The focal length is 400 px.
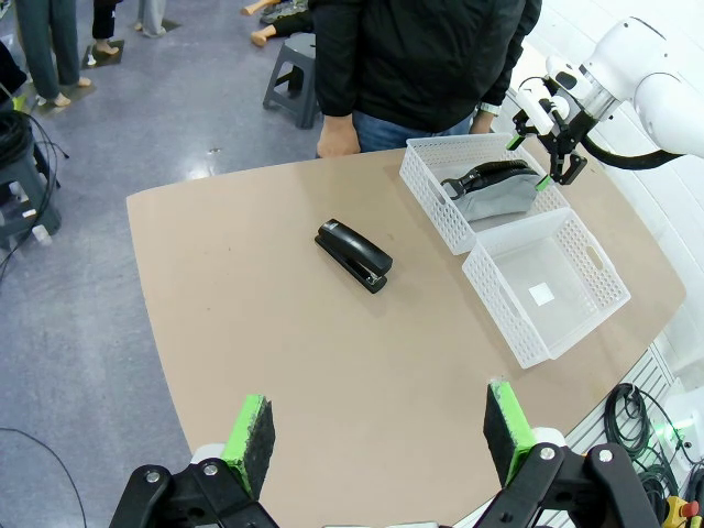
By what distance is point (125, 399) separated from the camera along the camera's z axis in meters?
1.18

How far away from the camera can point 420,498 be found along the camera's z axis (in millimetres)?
430

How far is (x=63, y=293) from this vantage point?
1278 mm

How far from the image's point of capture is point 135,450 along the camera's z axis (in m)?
1.11

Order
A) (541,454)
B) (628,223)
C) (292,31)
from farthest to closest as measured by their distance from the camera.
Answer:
(292,31), (628,223), (541,454)

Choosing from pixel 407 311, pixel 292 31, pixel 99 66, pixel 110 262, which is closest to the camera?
pixel 407 311

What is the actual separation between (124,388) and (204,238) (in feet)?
3.28

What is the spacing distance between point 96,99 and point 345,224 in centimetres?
222.6

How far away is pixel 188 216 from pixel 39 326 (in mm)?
1215

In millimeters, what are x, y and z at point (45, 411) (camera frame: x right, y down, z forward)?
(-1120, 454, 1046)

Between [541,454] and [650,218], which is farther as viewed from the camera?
[650,218]

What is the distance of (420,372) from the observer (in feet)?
1.70

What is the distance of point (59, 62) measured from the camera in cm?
152.9

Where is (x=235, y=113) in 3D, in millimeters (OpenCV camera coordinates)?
(-687, -947, 1990)

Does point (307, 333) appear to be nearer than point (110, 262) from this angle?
Yes

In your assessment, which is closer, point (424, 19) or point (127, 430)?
point (424, 19)

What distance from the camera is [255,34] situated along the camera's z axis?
2335 millimetres

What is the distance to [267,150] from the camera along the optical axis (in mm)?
1911

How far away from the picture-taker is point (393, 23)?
591mm

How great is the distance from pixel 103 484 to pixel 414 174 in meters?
1.32

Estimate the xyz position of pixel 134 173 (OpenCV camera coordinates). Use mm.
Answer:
(-1079, -534, 1642)

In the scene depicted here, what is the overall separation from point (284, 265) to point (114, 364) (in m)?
1.08

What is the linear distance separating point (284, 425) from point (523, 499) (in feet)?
1.29
